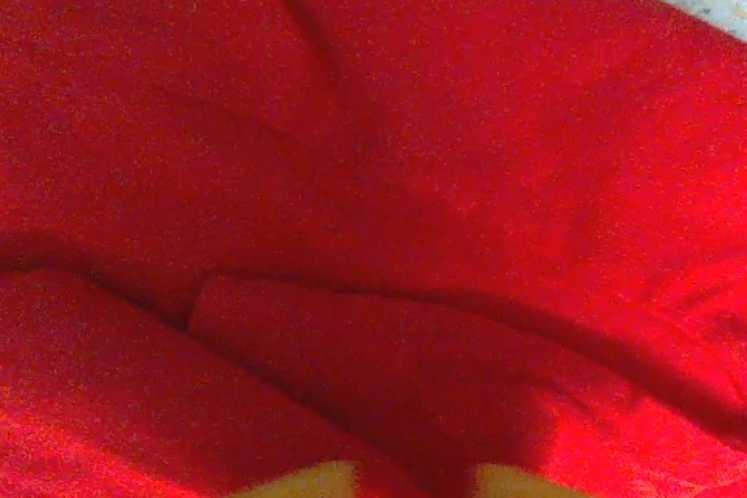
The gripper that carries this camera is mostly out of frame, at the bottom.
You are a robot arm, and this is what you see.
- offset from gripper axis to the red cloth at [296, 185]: left 2 cm / up 4 cm
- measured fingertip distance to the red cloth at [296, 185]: 5 cm
